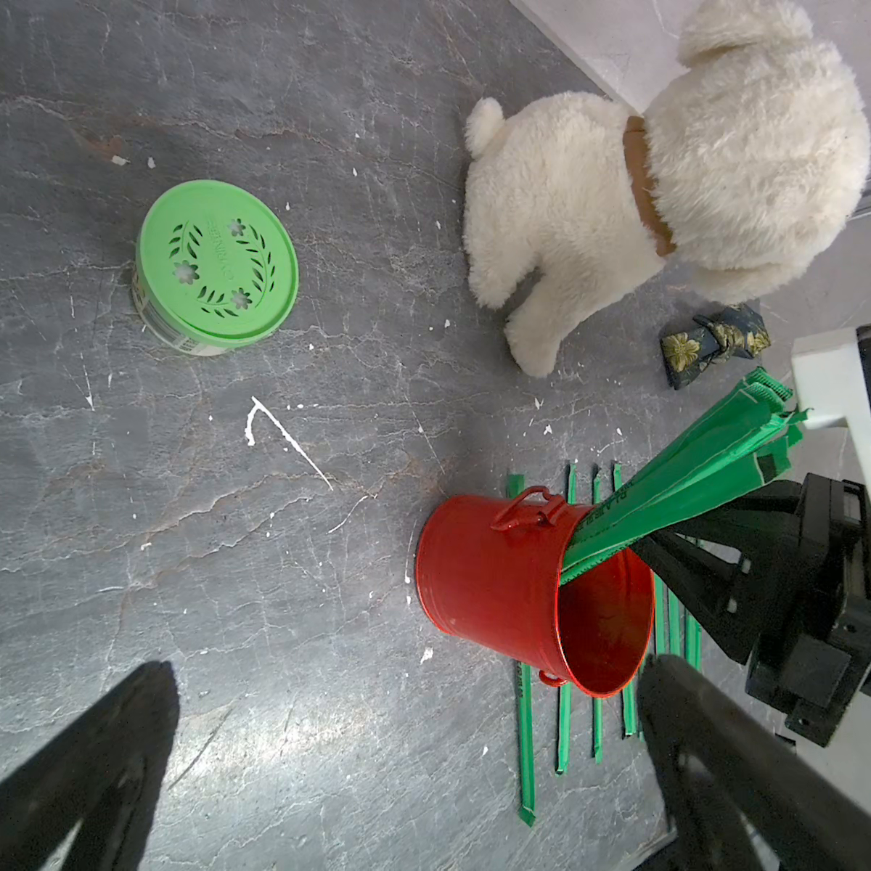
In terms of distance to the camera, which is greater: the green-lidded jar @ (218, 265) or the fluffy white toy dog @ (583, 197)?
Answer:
the fluffy white toy dog
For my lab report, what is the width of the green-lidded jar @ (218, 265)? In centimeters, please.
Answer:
6.8 cm
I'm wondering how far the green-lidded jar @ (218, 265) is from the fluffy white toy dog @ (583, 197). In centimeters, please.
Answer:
Approximately 22.7 cm.
